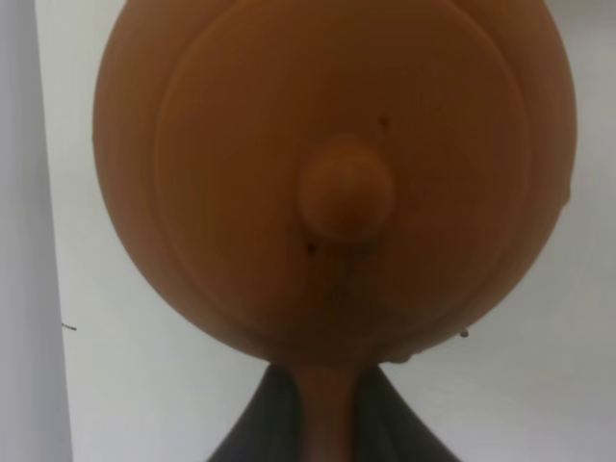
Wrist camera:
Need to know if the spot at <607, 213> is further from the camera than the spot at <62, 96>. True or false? false
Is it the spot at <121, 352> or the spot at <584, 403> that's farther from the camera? the spot at <121, 352>
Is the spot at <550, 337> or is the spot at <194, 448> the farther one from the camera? the spot at <194, 448>
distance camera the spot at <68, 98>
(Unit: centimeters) 24.5 cm
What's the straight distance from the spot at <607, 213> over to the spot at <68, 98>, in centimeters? 20.5 cm
